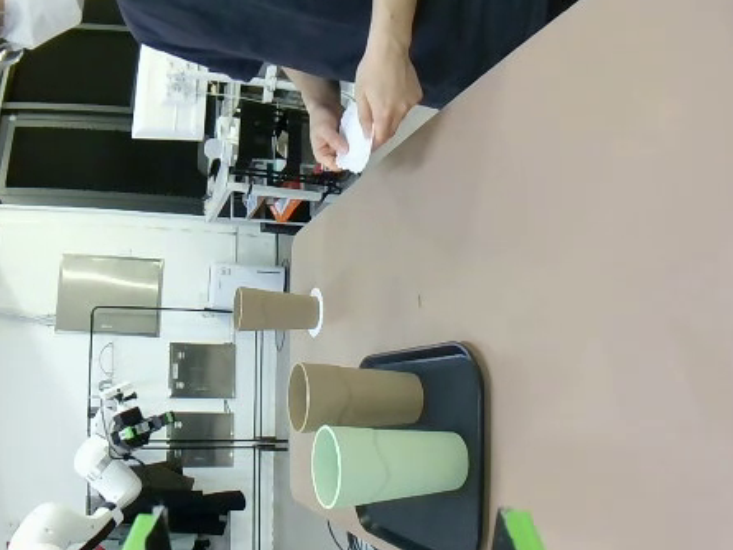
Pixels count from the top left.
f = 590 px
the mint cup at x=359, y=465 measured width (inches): 2.9
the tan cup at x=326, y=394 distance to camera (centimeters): 68.3
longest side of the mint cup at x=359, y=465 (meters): 0.173
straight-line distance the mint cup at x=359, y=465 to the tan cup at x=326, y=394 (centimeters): 12.4
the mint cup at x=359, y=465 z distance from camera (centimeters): 58.1
